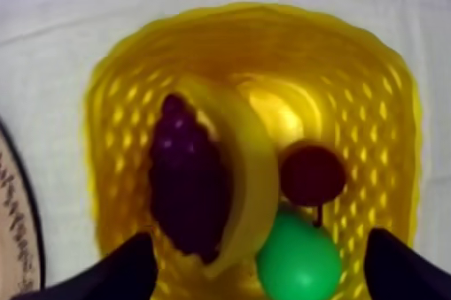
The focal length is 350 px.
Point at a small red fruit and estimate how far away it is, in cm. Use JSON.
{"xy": [314, 173], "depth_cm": 24.0}
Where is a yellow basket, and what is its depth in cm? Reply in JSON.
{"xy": [121, 106], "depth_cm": 17.4}
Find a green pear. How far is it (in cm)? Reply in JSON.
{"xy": [299, 265], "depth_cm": 22.6}
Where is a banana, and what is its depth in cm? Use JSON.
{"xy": [248, 181], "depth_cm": 22.6}
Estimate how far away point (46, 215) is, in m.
0.249
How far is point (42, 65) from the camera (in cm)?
23.0
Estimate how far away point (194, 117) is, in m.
0.221
